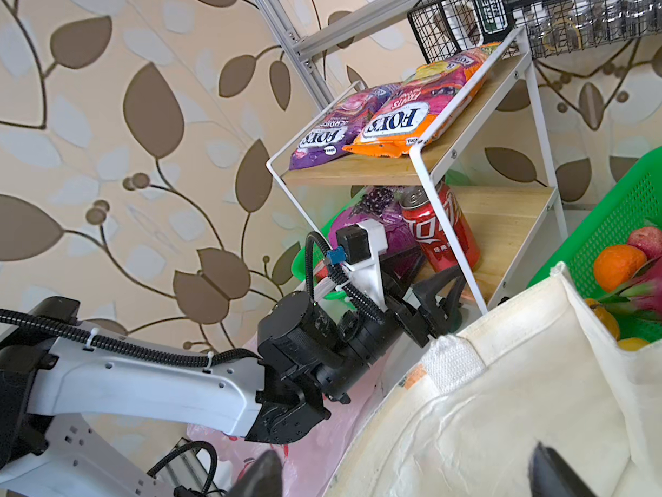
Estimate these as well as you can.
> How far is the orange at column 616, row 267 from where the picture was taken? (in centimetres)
41.6
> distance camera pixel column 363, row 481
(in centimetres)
24.3
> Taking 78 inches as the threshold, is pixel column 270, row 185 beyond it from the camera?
No.
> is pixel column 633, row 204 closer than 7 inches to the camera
No.
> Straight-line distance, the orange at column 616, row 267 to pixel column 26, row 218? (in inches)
35.0
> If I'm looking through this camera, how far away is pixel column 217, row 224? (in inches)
33.4
